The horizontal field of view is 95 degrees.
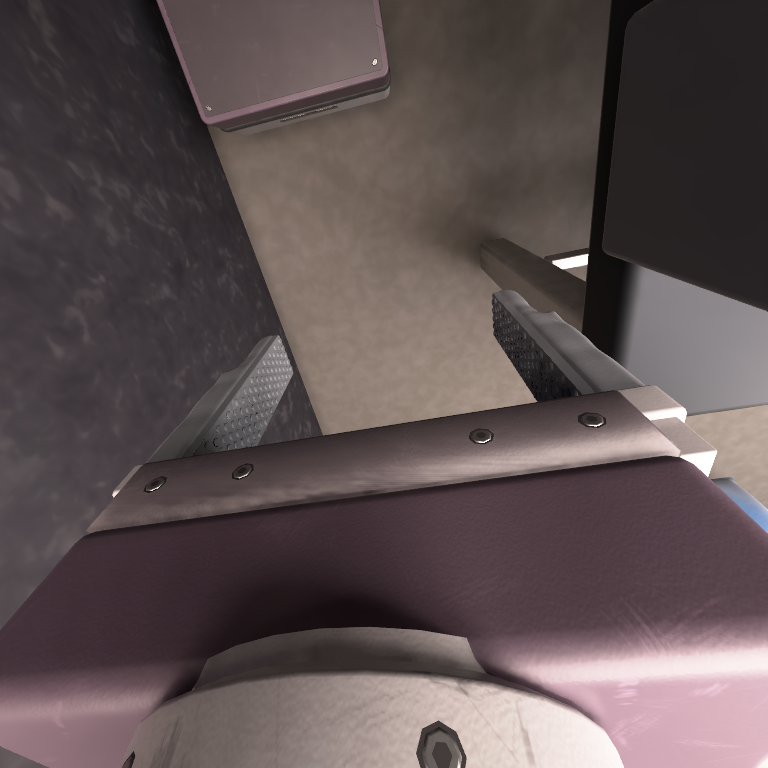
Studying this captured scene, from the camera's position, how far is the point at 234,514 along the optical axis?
64 mm

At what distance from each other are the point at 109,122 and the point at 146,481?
0.794 m

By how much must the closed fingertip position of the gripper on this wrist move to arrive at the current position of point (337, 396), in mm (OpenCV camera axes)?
(-180, 74, 1152)

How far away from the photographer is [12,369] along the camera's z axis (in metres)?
0.386

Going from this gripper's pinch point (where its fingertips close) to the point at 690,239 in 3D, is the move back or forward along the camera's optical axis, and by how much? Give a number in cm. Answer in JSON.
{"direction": "forward", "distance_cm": 3.1}

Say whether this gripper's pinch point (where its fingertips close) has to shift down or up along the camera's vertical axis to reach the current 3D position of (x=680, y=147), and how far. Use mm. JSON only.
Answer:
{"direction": "up", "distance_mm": 118}

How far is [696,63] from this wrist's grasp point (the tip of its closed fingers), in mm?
228

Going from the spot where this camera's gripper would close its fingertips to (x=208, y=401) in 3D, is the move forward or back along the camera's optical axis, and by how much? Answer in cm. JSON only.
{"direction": "back", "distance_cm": 5.3}

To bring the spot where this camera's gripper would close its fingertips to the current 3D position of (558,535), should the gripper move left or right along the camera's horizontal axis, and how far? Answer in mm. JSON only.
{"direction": "right", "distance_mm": 23}

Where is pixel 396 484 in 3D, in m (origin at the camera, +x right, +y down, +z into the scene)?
(0.002, 0.018, 0.062)

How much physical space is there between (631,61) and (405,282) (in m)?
0.882

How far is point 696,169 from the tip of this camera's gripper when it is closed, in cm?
20.7

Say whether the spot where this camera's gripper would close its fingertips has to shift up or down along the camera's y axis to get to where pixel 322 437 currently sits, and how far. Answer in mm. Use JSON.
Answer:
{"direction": "down", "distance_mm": 38}

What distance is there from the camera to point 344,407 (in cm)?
136.1

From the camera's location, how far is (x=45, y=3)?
501 millimetres

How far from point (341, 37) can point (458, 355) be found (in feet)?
2.868

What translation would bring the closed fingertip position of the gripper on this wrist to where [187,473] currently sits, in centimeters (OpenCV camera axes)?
(-4.5, 4.6, -10.6)

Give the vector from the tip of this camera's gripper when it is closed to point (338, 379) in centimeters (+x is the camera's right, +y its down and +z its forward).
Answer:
(-17.1, 0.9, 111.3)

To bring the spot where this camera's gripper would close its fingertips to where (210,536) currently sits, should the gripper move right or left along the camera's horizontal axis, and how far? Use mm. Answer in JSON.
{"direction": "left", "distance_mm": 31}

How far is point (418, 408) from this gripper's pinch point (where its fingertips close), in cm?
118.8
